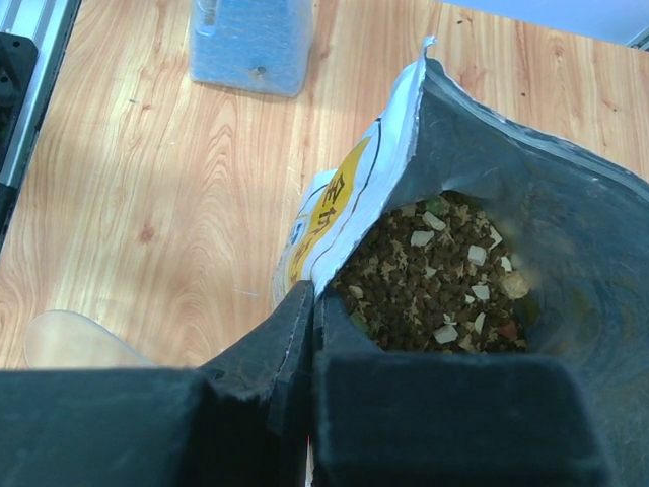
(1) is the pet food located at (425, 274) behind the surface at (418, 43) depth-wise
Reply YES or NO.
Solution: NO
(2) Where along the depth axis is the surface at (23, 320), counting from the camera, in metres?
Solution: 0.369 m
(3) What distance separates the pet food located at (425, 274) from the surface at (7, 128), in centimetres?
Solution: 39.4 cm
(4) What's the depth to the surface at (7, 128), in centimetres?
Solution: 39.8 cm
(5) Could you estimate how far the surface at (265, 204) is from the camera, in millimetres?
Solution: 429 mm
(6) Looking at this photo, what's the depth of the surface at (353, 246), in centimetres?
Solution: 13.0 cm
